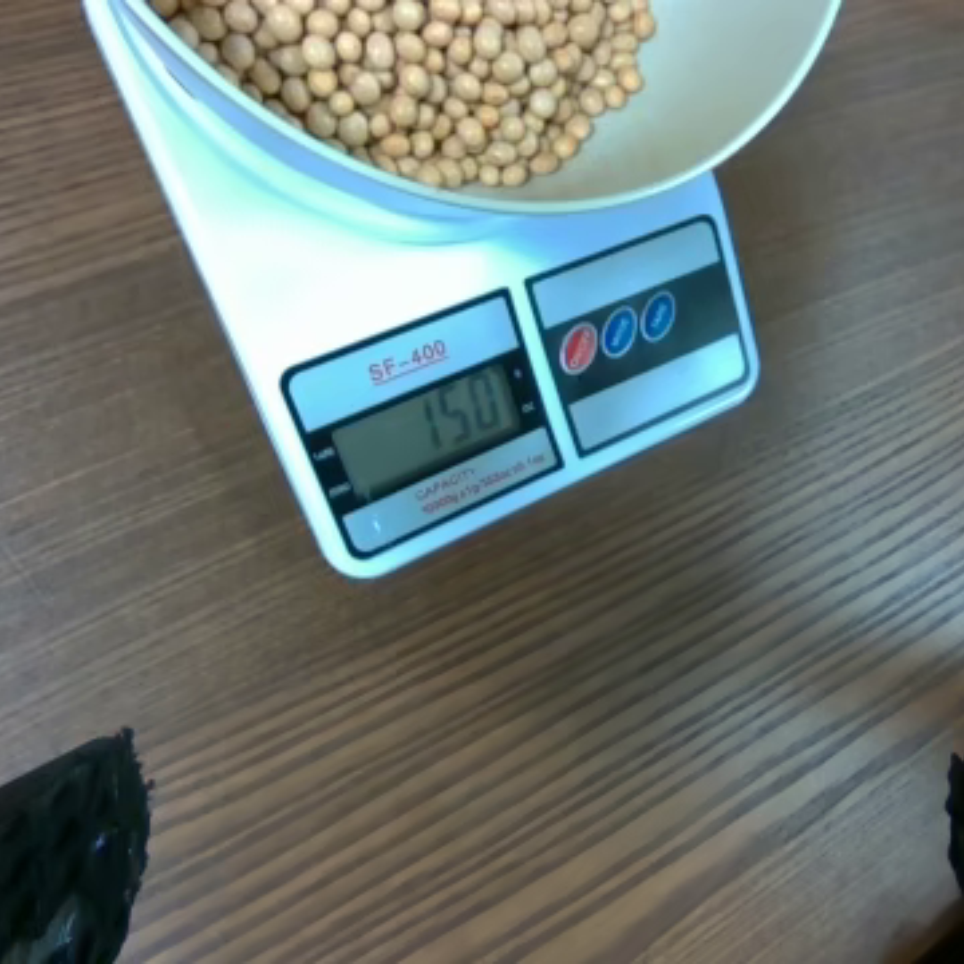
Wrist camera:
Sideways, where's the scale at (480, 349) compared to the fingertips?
2.5 cm to the left
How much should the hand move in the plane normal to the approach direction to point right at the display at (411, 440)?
4.3 cm to the left, then 2.2 cm down
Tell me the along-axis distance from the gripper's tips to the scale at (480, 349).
16.4 cm
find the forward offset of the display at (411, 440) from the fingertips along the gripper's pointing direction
14.9 cm
